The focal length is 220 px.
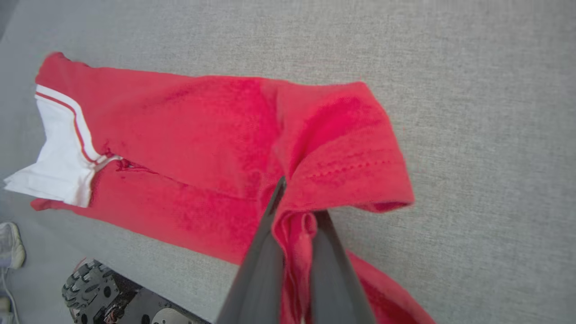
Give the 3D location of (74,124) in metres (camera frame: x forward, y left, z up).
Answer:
(0.226, 0.224, 0.040)

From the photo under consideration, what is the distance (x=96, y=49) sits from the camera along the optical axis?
255 mm

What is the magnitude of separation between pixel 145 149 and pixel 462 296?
257 mm

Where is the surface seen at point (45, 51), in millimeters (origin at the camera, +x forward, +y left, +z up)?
(303, 354, 163)

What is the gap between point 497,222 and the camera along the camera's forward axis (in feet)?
0.40

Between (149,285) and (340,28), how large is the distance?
290mm

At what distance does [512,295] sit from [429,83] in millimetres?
134

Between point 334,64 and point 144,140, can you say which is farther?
point 144,140

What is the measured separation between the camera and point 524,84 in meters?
0.13

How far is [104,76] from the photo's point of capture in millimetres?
224

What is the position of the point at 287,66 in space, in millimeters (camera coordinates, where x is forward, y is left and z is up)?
(172, -1, 75)

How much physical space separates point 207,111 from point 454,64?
0.18 metres

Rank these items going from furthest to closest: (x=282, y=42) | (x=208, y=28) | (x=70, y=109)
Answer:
1. (x=70, y=109)
2. (x=208, y=28)
3. (x=282, y=42)

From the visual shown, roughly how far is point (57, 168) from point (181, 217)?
165 millimetres

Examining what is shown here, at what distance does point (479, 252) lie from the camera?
125 millimetres

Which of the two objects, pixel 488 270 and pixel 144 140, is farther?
pixel 144 140

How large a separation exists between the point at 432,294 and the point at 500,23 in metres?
0.18

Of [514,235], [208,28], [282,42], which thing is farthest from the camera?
[208,28]

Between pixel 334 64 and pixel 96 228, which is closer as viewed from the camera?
pixel 334 64

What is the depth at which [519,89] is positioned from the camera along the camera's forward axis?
12.6cm

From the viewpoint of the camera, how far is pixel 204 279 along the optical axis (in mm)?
188

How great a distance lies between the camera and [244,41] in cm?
18.8

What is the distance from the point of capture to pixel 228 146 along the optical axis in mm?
170
